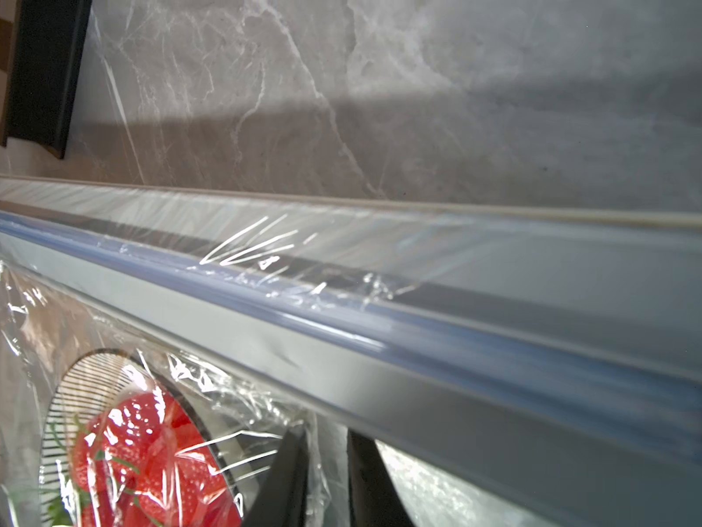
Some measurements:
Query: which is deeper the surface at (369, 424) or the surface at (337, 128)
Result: surface at (337, 128)
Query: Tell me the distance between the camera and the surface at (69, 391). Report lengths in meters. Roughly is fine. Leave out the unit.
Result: 0.18
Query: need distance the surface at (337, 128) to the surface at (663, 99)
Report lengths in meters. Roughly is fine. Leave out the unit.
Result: 0.11
